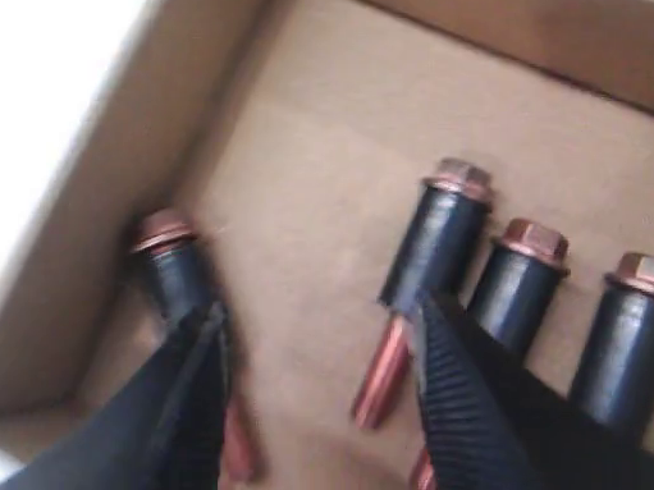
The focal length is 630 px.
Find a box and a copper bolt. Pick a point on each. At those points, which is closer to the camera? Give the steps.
Box: at (335, 42), depth ≈ 23.6 cm
Copper bolt: at (384, 378), depth ≈ 19.5 cm
Comparison: 19.5 < 23.6
Closer to the camera: copper bolt
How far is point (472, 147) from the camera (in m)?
0.22
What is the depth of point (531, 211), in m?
0.21
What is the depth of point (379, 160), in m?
0.22
